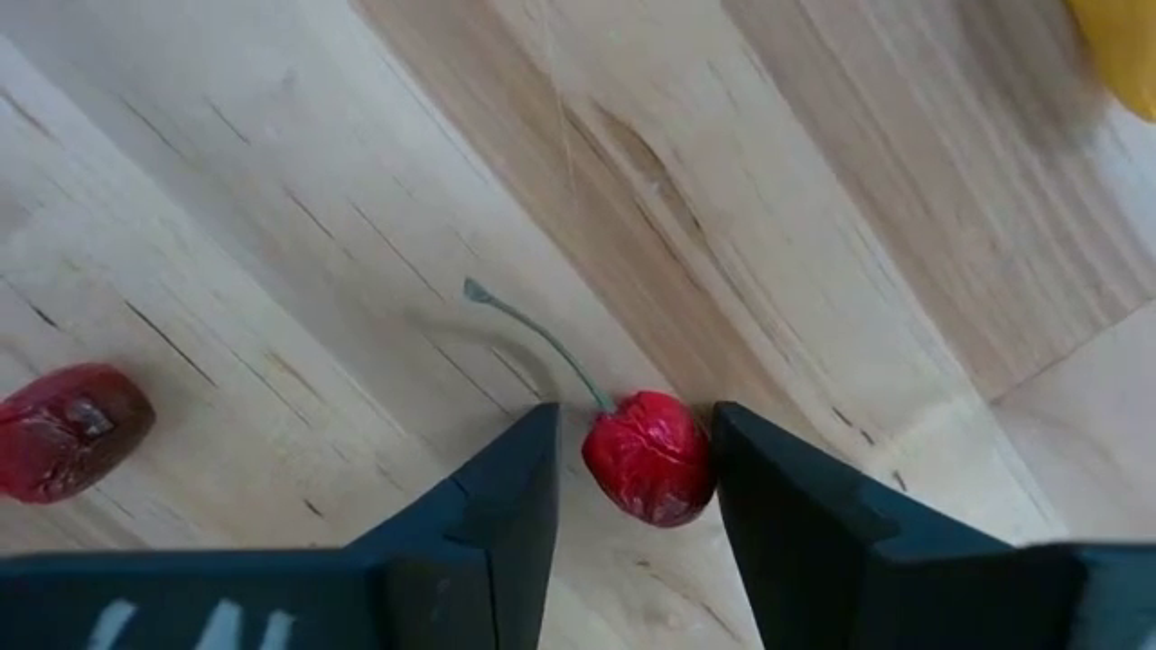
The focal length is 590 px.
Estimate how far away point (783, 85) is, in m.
0.10
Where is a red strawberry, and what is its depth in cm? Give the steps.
Pixel: (78, 416)
Endpoints: (33, 383), (97, 479)
Size in pixels = √((97 − 33)² + (479 − 383)²) = 115 px
Physical size ≈ 1.8 cm
Depth = focal length × physical size ÷ size in pixels = 590 × 1.8 ÷ 115 = 9.2 cm
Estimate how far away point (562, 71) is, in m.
0.09
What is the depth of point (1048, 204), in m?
0.10
